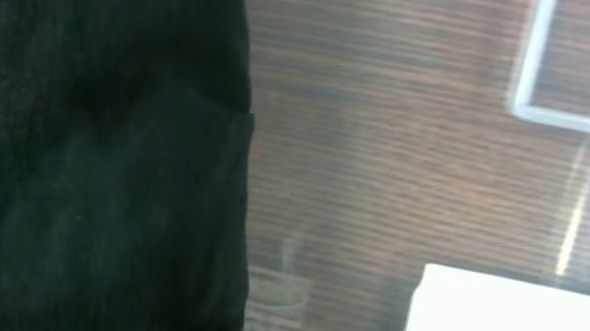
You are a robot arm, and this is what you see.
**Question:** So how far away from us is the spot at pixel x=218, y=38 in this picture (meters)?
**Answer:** 0.124 m

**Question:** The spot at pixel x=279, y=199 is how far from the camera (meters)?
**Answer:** 0.137 m

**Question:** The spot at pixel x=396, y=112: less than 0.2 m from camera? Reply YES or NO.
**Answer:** YES

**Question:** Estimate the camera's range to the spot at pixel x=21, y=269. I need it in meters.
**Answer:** 0.119 m

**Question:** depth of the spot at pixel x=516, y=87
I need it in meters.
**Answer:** 0.135 m

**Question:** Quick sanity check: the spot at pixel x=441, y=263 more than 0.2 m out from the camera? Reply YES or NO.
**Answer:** NO

